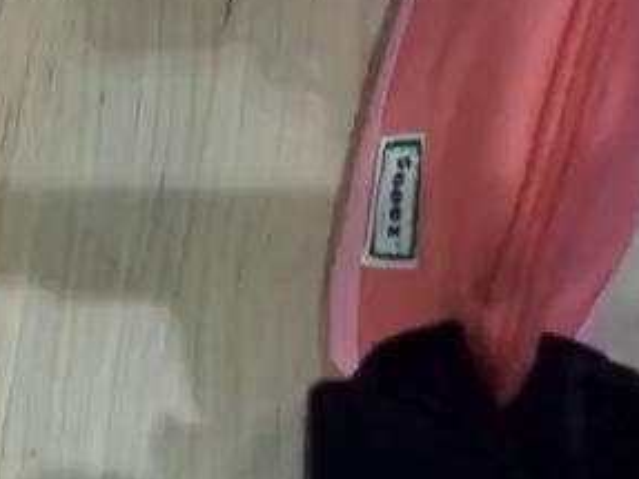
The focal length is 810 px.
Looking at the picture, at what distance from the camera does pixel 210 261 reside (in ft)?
0.829

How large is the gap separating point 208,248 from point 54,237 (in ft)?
0.154

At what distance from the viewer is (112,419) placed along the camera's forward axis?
0.798 ft

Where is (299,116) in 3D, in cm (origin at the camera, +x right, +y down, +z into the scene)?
(-0.7, -3.9, 26.2)

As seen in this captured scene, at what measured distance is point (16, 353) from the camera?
240 millimetres

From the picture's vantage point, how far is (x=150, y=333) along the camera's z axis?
9.74 inches

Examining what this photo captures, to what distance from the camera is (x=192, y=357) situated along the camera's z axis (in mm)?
249

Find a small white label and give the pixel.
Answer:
(399, 201)

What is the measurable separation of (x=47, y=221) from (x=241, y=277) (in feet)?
0.202

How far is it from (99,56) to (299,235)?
0.083 m

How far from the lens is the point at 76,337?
0.799 feet

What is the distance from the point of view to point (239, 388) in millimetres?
251

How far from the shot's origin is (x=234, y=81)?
259 millimetres

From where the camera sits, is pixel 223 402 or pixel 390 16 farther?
pixel 390 16

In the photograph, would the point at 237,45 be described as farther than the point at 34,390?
Yes

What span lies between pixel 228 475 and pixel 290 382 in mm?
35

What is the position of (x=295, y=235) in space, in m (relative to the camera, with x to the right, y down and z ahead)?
(-0.008, -0.001, 0.258)
